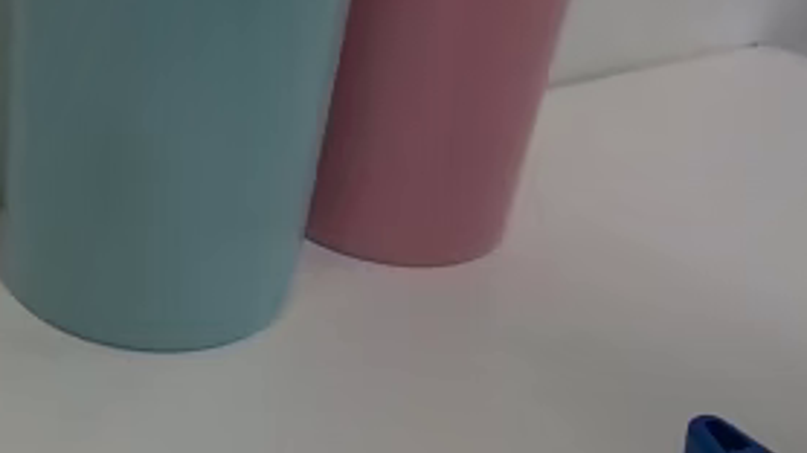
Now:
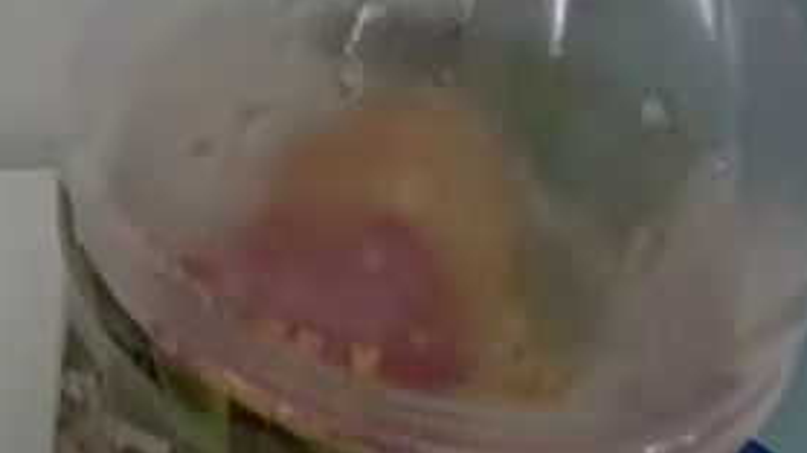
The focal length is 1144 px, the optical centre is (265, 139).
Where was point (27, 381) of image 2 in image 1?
out of view
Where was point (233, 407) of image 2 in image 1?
out of view
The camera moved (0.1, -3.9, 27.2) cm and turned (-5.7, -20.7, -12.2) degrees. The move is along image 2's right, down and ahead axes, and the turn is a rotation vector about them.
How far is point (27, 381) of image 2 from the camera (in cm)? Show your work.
Match in image 1: out of view, so can't triangulate
Depth by eye ≈ 26.5 cm
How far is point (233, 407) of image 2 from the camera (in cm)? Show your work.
Match in image 1: out of view, so can't triangulate
Depth by eye ≈ 8.5 cm
